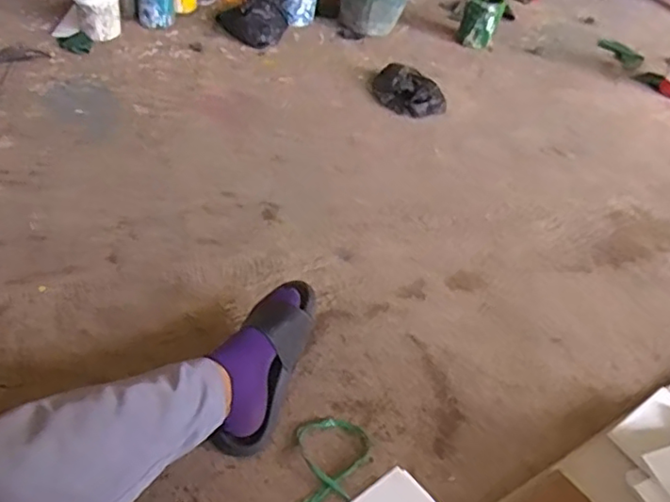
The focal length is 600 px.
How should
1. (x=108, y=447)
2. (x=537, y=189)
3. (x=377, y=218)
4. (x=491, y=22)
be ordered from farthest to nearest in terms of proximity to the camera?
(x=491, y=22) > (x=537, y=189) > (x=377, y=218) > (x=108, y=447)

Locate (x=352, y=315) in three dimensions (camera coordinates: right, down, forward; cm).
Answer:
(2.6, 10.9, 105.0)

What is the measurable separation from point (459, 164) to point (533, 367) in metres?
0.513

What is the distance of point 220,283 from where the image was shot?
3.450 feet

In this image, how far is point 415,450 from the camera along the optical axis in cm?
88.7

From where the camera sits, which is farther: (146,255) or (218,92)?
(218,92)

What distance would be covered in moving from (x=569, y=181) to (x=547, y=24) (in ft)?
2.518

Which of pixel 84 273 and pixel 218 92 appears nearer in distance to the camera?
pixel 84 273

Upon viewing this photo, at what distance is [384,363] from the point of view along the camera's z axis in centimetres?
98.8

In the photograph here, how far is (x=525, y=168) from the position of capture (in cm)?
140.1

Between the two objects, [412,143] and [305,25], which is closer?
[412,143]

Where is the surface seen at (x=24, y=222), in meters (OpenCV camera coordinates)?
(-0.578, -0.052, 1.053)

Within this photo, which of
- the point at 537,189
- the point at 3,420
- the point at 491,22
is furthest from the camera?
the point at 491,22

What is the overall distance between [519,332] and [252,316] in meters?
0.460

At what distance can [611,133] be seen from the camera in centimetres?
152.7

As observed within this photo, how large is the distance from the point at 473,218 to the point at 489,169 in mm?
171

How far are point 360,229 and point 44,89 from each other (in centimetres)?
80.4

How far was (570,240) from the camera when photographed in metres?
1.266

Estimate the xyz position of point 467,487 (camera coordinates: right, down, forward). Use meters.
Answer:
(0.177, 0.324, 0.875)

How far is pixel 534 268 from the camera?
3.912 feet

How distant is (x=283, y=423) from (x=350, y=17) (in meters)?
1.213

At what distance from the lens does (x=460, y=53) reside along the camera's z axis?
67.67 inches

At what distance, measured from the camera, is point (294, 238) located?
1.142 m
